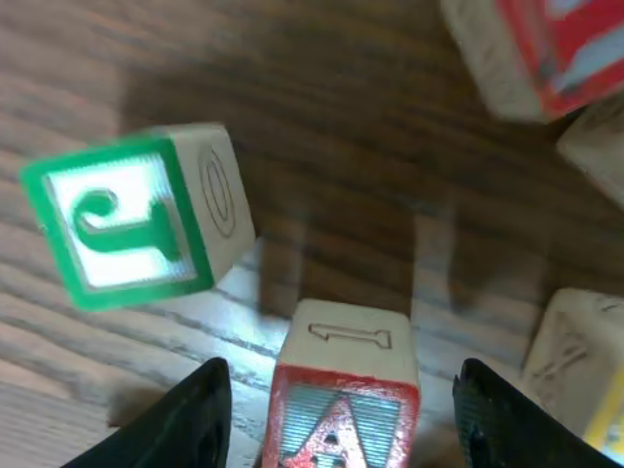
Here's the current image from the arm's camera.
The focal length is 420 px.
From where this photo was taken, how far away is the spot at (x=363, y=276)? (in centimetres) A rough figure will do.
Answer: That's 11 cm.
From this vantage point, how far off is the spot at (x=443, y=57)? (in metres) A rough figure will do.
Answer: Roughly 0.09 m.
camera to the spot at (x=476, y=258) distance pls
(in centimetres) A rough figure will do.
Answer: Estimated at 10 cm.
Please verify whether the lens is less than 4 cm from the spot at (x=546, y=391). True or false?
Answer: False.
